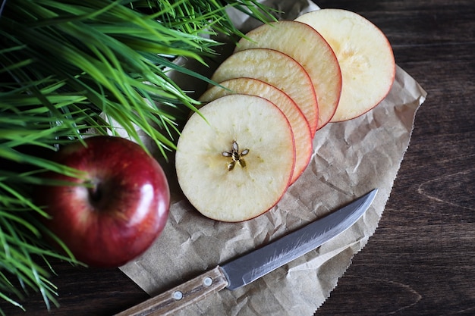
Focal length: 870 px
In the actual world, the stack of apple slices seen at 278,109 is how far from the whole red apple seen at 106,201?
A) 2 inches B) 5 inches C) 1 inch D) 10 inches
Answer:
B) 5 inches
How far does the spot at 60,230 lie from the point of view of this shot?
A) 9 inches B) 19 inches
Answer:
B) 19 inches
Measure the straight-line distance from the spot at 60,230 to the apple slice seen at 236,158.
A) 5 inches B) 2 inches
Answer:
A) 5 inches
